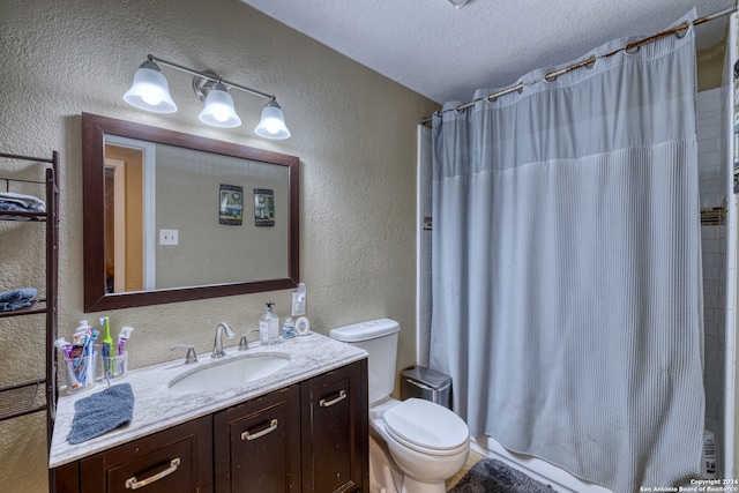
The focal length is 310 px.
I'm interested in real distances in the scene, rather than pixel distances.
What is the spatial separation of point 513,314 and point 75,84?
2.23 meters

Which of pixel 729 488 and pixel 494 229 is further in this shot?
pixel 494 229

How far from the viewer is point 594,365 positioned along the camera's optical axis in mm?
1576

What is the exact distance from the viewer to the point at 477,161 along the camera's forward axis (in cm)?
201

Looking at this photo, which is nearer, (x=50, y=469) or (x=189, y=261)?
(x=50, y=469)

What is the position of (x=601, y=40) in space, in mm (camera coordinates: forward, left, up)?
(1678, -1248, 1108)

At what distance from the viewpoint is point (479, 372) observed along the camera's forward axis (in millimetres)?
1968

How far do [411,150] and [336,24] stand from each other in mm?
936

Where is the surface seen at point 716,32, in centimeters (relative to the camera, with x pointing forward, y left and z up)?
(153, -170, 105)

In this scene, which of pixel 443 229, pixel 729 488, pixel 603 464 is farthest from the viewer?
pixel 443 229

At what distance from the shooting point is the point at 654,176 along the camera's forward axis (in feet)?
4.66

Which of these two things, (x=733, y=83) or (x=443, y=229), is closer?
(x=733, y=83)

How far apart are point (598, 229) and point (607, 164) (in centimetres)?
32

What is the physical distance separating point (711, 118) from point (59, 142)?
2.88 metres

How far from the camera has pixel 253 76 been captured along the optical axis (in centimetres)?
148

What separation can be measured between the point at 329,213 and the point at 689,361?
5.87 feet

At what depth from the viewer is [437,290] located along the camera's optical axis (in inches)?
88.4

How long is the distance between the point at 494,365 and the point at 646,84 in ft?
5.40

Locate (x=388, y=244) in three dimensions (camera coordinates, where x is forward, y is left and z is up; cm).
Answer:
(209, -13, 2)

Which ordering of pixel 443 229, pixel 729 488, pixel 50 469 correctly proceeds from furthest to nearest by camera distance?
1. pixel 443 229
2. pixel 729 488
3. pixel 50 469

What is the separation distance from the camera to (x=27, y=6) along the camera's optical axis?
1.00 m

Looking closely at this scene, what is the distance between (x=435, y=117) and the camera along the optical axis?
224 cm

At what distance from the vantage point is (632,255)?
1.47m
